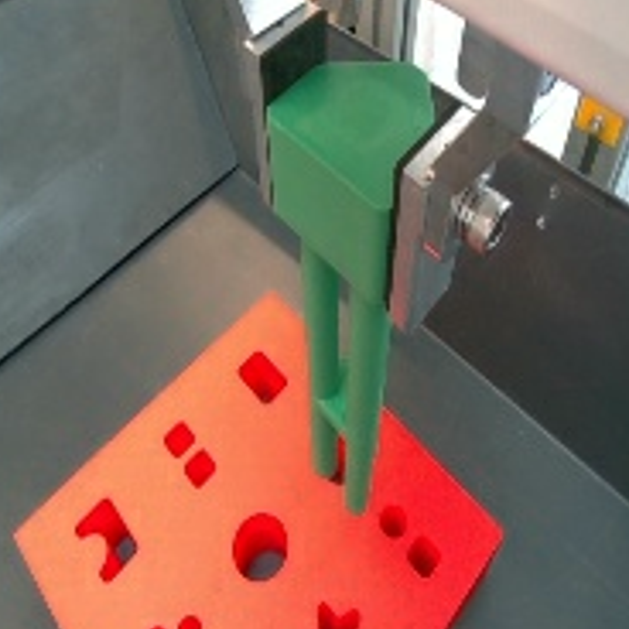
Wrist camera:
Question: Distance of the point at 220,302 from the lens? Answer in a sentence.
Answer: Relative to the camera, the point at 220,302 sits at a depth of 50.1 cm.

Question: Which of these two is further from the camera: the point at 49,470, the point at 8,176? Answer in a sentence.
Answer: Given the point at 49,470 and the point at 8,176, the farther one from the lens is the point at 8,176.

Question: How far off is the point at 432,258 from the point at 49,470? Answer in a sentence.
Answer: A string stretched from the point at 49,470 to the point at 432,258 would measure 39.7 cm.

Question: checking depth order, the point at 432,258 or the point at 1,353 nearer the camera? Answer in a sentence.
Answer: Measured from the camera, the closer of the point at 432,258 and the point at 1,353 is the point at 432,258.

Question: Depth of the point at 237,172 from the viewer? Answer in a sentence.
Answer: The camera sees the point at 237,172 at a depth of 59.5 cm.

